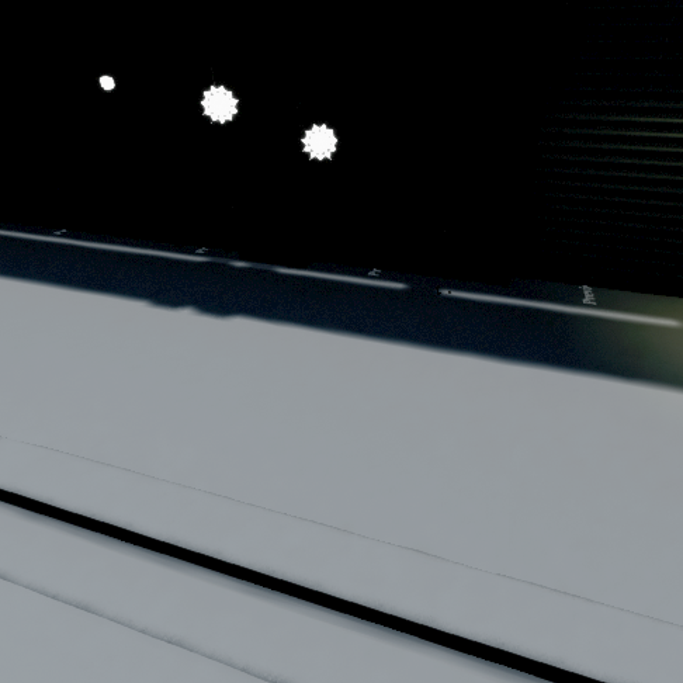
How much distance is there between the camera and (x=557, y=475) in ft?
10.6

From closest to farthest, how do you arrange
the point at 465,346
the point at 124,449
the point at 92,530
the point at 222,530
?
the point at 222,530, the point at 92,530, the point at 124,449, the point at 465,346

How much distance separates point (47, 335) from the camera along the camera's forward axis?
4757 millimetres

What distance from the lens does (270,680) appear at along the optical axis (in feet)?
8.28

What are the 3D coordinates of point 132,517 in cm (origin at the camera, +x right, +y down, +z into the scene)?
(-134, 112, 302)

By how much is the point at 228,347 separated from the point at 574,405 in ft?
10.5

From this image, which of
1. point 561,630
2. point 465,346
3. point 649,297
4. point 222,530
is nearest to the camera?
point 561,630

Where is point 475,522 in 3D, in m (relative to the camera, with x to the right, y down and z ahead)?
(0.87, 1.15, 2.98)

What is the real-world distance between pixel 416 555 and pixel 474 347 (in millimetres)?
2236

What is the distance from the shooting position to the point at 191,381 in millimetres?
4118

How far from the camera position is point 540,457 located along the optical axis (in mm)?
3366

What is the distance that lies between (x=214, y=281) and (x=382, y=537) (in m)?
3.86

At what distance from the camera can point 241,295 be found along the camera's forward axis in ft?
17.5

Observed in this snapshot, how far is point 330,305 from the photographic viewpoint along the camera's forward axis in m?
5.13

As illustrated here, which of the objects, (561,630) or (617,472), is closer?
(561,630)

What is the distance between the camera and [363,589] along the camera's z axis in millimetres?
2629

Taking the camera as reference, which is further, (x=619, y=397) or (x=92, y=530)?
(x=619, y=397)

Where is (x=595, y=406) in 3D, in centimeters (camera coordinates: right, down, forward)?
(213, 54, 378)

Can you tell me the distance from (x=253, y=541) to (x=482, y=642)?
1.38 m

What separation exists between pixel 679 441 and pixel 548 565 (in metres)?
1.63

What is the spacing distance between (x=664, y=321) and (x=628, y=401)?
1595 mm

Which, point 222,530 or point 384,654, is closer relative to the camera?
point 384,654

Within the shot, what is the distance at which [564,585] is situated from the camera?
8.68ft
